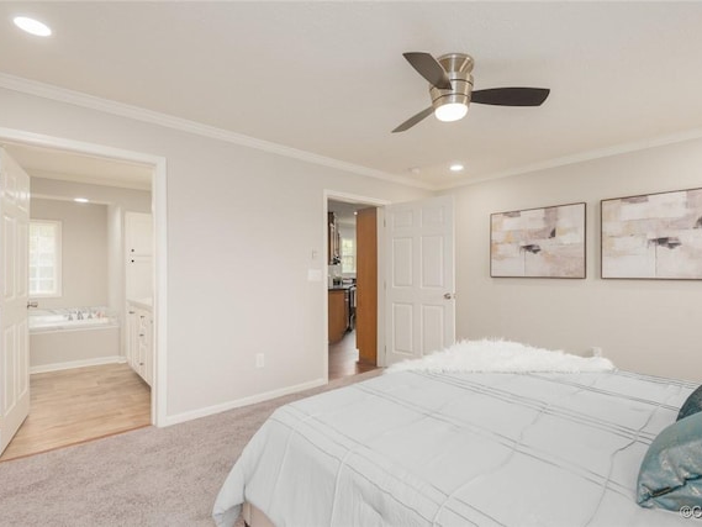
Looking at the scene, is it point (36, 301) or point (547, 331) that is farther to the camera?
point (36, 301)

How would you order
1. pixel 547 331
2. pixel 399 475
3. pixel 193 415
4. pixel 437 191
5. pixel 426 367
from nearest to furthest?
pixel 399 475 < pixel 426 367 < pixel 193 415 < pixel 547 331 < pixel 437 191

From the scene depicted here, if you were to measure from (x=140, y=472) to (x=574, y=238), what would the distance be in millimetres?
4086

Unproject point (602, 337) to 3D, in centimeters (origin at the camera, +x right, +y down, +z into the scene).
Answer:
(245, 72, 348)

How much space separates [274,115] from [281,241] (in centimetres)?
119

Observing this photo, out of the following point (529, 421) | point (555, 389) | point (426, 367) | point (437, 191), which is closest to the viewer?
point (529, 421)

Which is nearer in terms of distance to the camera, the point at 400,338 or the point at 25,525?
the point at 25,525

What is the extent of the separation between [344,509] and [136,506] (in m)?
1.42

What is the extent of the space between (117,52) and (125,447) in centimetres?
247

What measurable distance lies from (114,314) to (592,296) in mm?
6132

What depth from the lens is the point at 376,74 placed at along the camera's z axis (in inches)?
86.3

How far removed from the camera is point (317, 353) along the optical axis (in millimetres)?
3852

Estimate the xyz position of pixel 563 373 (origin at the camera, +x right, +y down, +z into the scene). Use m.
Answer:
(1.20, 0.62, 2.03)

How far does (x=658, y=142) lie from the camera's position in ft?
10.4

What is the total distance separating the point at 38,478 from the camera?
219cm

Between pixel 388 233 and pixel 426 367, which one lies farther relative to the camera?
pixel 388 233

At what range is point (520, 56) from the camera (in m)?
1.98

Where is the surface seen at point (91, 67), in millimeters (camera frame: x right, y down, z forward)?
(-1503, -1141, 2182)

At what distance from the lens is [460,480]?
1.02 metres

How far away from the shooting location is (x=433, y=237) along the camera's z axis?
3.95 m

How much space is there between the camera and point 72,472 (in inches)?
88.8

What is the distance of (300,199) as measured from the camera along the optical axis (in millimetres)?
3714

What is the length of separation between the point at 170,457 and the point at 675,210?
4328mm
